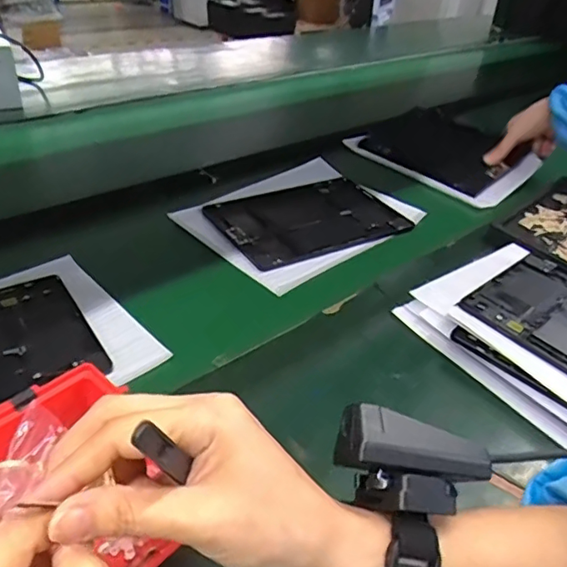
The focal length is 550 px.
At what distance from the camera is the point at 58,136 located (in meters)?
0.957

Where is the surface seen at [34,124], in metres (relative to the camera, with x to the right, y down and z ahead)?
(-0.421, -0.269, 0.928)

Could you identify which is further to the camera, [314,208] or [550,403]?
[314,208]

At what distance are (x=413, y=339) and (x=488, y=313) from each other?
0.075 metres

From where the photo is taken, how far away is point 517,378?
47.9 centimetres

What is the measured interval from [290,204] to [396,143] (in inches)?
13.32

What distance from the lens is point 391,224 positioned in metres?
0.722

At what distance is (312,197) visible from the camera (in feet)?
2.485

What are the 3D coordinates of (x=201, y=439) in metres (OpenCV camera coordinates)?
(-0.033, 0.063, 0.222)

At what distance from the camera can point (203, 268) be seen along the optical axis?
2.071ft

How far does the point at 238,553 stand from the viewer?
0.706ft

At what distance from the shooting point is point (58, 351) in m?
0.481

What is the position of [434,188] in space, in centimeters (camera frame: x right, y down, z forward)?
(22.6, -14.2, 82.5)

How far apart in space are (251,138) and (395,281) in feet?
3.096

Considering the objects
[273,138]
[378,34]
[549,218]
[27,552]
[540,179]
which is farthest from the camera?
[378,34]

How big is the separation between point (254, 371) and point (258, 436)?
27.4 centimetres

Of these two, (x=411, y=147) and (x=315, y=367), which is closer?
(x=315, y=367)

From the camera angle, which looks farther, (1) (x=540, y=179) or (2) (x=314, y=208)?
(1) (x=540, y=179)

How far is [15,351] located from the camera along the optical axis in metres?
0.471

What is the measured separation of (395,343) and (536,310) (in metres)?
0.151

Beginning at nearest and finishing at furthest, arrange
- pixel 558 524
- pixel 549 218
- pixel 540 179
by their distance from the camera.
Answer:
pixel 558 524
pixel 549 218
pixel 540 179

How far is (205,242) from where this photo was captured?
64.2 cm

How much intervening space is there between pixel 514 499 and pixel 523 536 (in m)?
0.147
